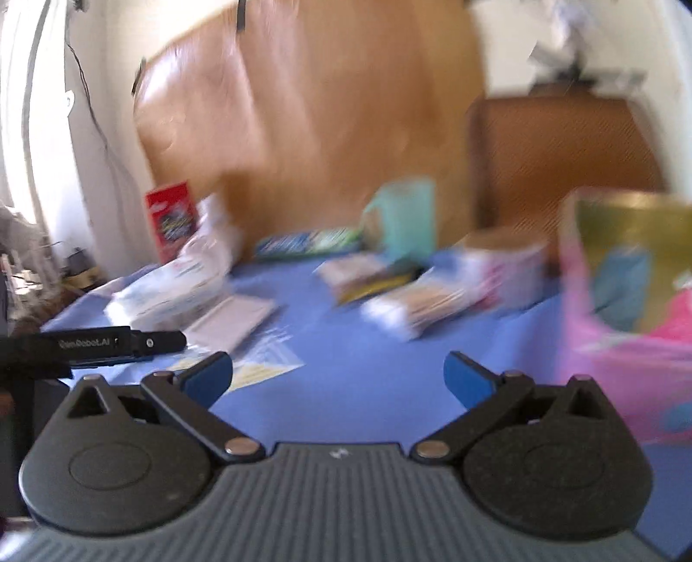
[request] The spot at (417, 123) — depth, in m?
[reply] 0.464 m
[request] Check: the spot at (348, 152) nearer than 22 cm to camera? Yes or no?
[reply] no
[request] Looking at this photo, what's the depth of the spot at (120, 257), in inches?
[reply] 30.7 in
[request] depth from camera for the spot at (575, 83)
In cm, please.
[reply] 33.2 cm
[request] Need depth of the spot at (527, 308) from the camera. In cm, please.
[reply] 27.4 cm
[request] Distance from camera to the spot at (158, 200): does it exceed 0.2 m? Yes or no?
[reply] yes
